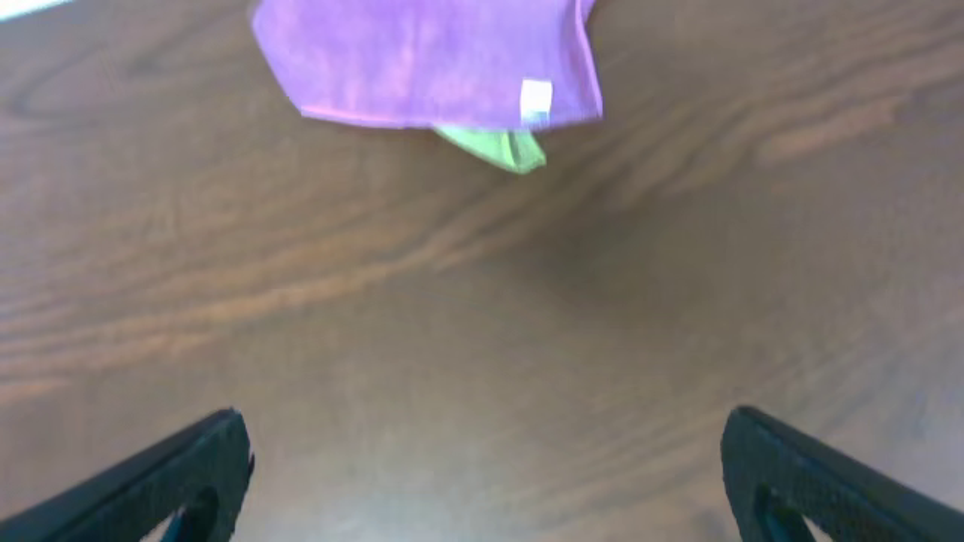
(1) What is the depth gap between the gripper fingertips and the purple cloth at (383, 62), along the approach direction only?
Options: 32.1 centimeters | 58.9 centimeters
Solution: 32.1 centimeters
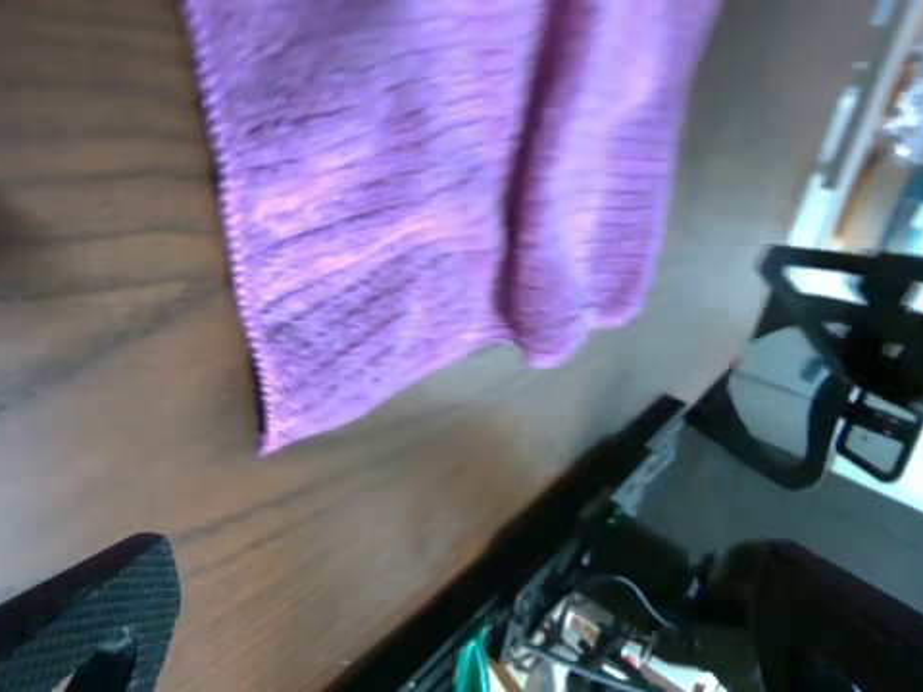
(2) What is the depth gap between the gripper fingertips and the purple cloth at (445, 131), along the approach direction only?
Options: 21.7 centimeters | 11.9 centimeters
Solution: 11.9 centimeters
